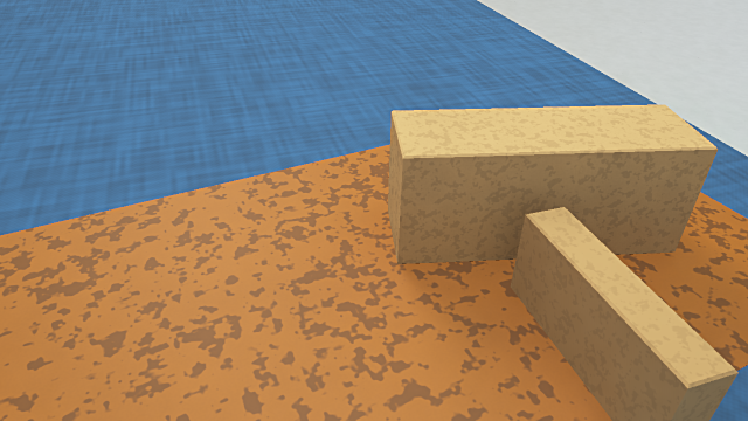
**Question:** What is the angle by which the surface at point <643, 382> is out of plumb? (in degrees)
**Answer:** 0

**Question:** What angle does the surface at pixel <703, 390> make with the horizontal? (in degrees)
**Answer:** 89

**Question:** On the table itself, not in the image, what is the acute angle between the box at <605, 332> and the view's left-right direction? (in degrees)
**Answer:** 72

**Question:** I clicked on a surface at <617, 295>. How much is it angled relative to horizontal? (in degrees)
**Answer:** 0

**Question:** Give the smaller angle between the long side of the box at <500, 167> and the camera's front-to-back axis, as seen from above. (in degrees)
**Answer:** 85

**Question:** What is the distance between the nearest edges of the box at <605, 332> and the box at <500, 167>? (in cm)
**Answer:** 1.4

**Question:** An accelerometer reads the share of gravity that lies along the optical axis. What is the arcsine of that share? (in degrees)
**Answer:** 35

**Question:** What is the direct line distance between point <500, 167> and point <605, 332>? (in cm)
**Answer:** 7.5

